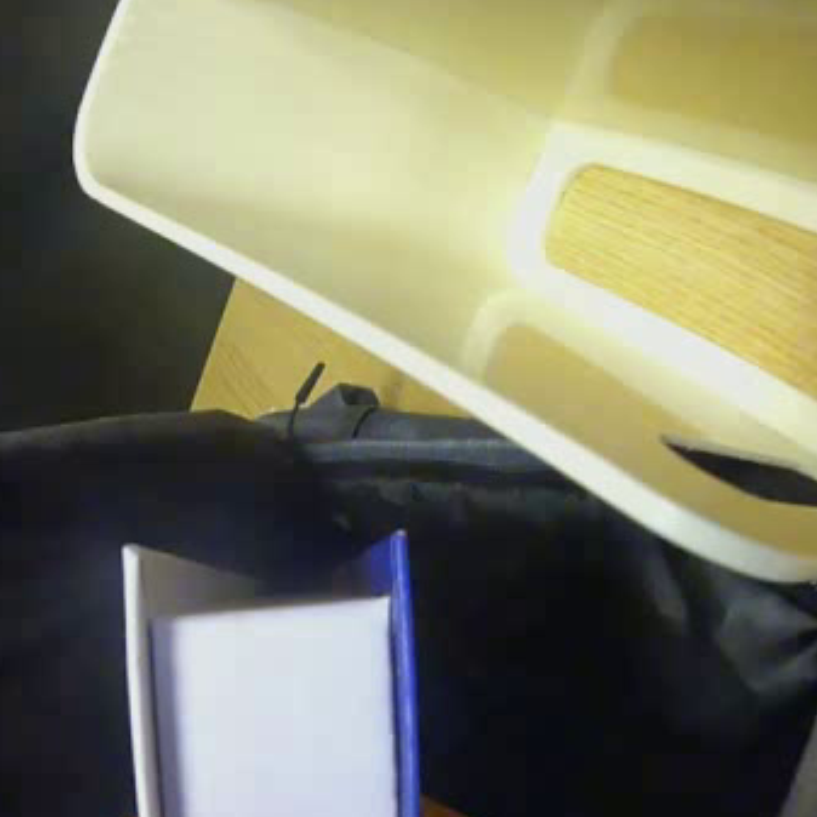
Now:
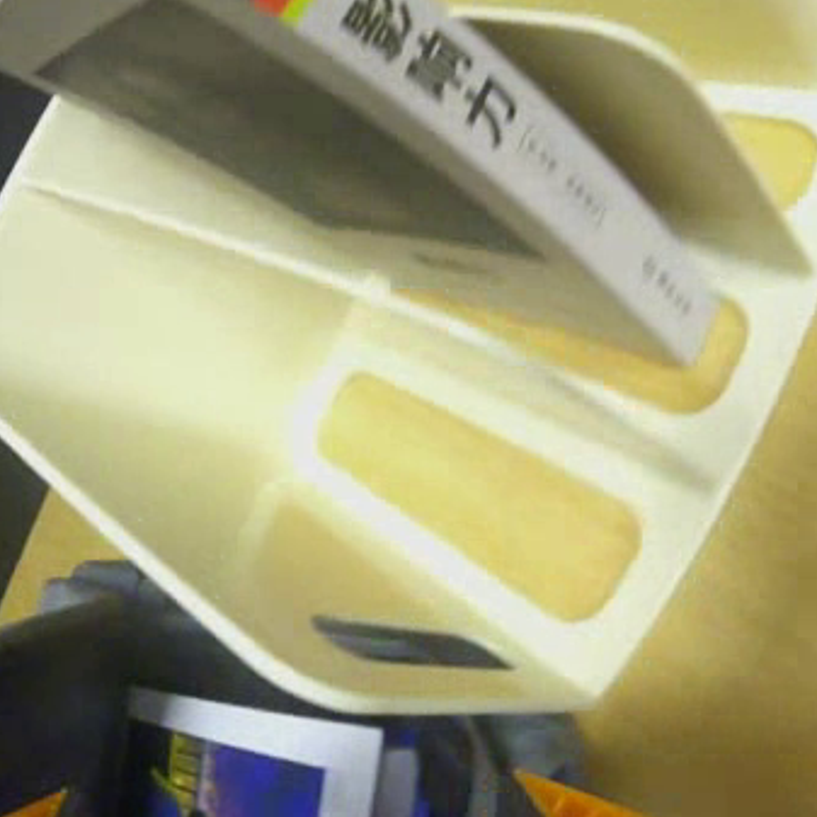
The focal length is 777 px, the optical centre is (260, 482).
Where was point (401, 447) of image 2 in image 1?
[658, 248]
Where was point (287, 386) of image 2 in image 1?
[499, 184]
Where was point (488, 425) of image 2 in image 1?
[763, 217]
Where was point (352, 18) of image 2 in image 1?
out of view
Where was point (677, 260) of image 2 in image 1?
out of view
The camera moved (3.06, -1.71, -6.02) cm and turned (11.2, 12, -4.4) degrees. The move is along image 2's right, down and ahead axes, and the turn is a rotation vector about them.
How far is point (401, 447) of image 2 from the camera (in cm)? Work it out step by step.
Match in image 1: (658, 248)
Lens distortion: too large to triangulate
Depth ≈ 34.0 cm
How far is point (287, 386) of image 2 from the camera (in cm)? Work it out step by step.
Match in image 1: (499, 184)
Lens distortion: too large to triangulate
Depth ≈ 37.5 cm
